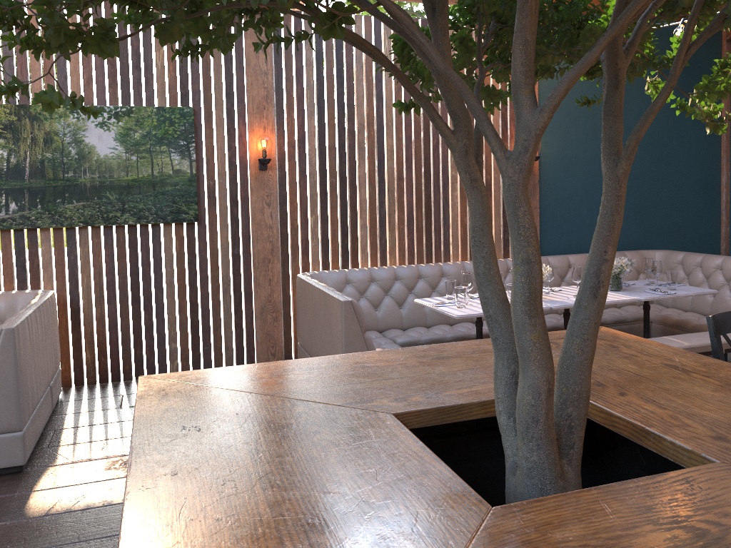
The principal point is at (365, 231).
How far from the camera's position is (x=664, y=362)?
2007 millimetres

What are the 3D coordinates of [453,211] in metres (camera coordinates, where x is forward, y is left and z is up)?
(6.32, -0.88, 0.20)

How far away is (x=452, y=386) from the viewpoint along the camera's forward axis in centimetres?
182

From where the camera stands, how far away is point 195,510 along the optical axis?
1140mm

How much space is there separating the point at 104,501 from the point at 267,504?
8.51 ft

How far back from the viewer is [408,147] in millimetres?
6135

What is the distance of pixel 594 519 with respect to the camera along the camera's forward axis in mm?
1073

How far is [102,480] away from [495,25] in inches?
125

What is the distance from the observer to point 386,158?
608 cm

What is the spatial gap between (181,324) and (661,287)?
166 inches

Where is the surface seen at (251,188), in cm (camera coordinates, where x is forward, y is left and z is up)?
(568, 102, 38)

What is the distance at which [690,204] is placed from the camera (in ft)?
23.9

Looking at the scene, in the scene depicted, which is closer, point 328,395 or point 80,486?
point 328,395

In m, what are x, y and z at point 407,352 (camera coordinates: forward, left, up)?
(2.23, -0.15, -0.43)

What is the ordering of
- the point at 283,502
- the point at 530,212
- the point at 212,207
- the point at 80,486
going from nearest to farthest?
the point at 283,502 < the point at 530,212 < the point at 80,486 < the point at 212,207

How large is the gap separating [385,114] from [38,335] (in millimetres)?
3514

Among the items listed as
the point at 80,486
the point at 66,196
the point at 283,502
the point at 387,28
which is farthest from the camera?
the point at 387,28

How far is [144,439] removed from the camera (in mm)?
1482

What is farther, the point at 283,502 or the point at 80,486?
the point at 80,486

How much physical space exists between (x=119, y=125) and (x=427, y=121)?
282 cm

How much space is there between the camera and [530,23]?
1205mm

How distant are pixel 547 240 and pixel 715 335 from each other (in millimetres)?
4180

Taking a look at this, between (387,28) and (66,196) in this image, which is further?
(387,28)
